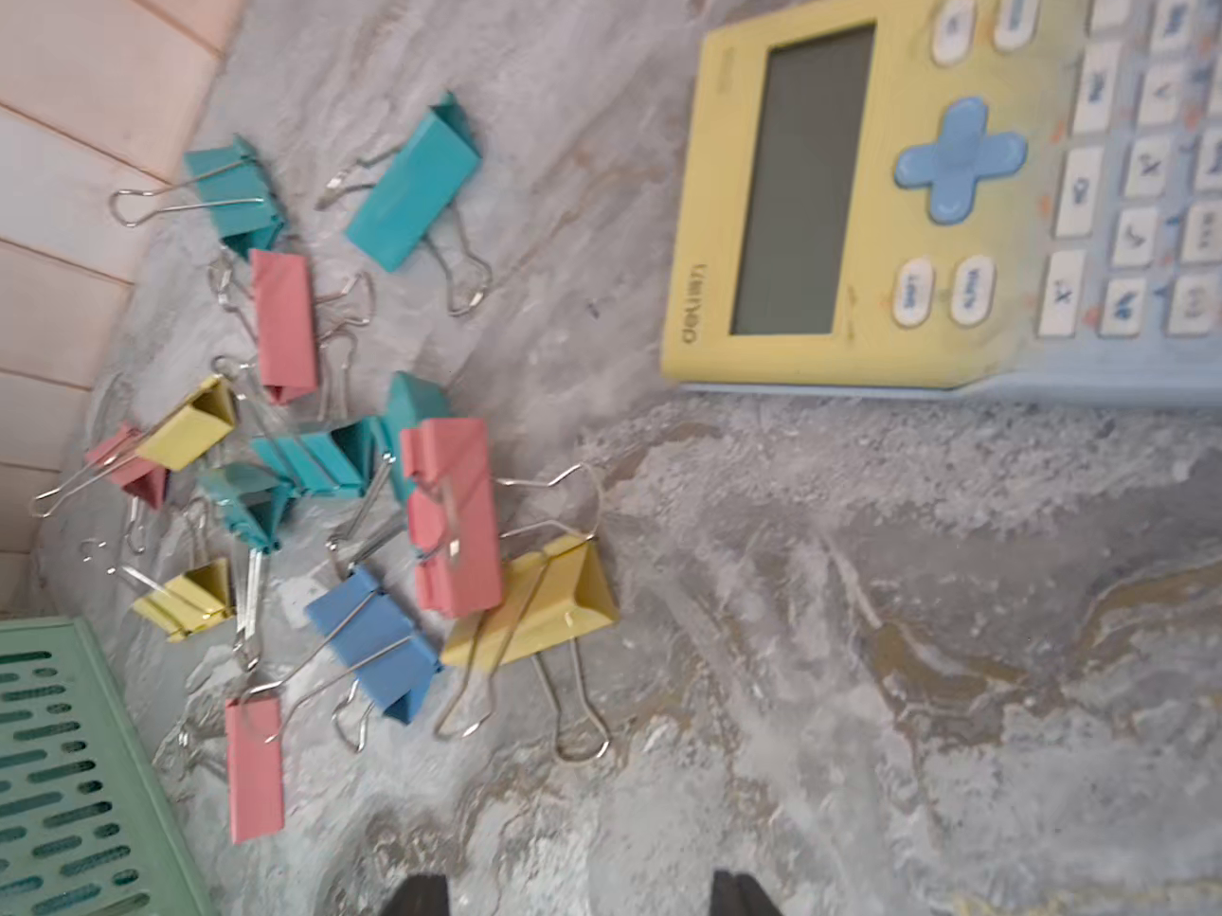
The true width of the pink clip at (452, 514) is 2.6 cm.
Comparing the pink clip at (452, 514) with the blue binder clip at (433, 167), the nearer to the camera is the pink clip.
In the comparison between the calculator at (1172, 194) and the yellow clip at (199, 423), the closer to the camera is the calculator.
